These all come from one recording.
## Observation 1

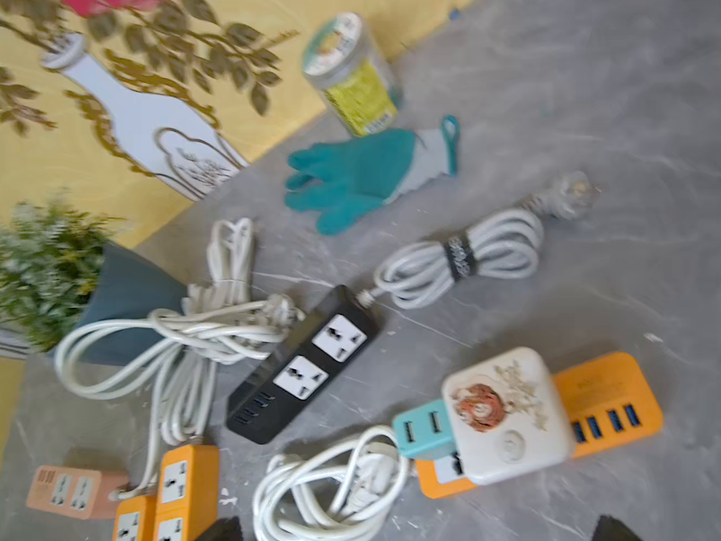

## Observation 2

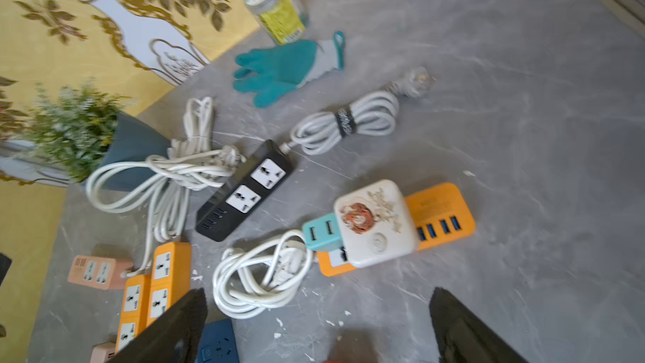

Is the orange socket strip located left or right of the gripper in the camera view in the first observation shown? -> right
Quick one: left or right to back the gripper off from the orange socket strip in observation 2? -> left
